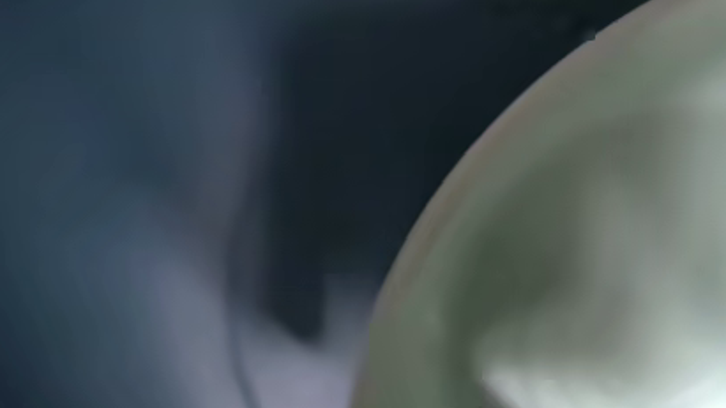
**Range to the point at x=112, y=398? Report lengths in mm.**
From the lens, the point at x=112, y=398 is about 101 millimetres away.

**Camera distance of the point at x=622, y=309? Report lengths in mm.**
The depth of the point at x=622, y=309 is 112 millimetres.

**Give me the range from the camera to the point at x=424, y=255. Report lengths in mm.**
The point at x=424, y=255 lies at roughly 108 millimetres from the camera.

**Estimate the camera's range to the point at x=454, y=352. Report lengths in mm.**
In this image, the depth of the point at x=454, y=352 is roughly 110 millimetres.

**How much distance lies between the point at x=622, y=309 and the point at x=454, y=352, point to point? Report lengths in mm.**
Measured in 3D, the distance from the point at x=622, y=309 to the point at x=454, y=352 is 35 millimetres.

